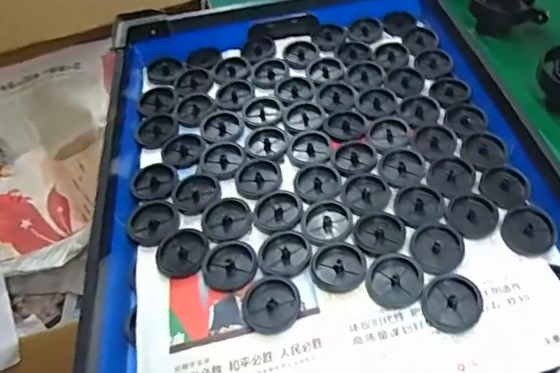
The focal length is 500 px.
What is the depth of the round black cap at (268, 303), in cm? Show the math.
Edges: (242, 306), (301, 306)
Actual span ≈ 5.5 cm
Span in pixels = 301 − 242 = 59 px
Distance from the camera = focal length × actual span / span in pixels = 500 × 5.5 / 59 = 46.6 cm
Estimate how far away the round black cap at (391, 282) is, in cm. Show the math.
Edges: (365, 282), (423, 282)
Actual span ≈ 5.4 cm
Span in pixels = 423 − 365 = 58 px
Distance from the camera = focal length × actual span / span in pixels = 500 × 5.4 / 58 = 46.6 cm
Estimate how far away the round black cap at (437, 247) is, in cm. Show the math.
Edges: (409, 249), (464, 249)
Actual span ≈ 5.4 cm
Span in pixels = 464 − 409 = 55 px
Distance from the camera = focal length × actual span / span in pixels = 500 × 5.4 / 55 = 49.1 cm
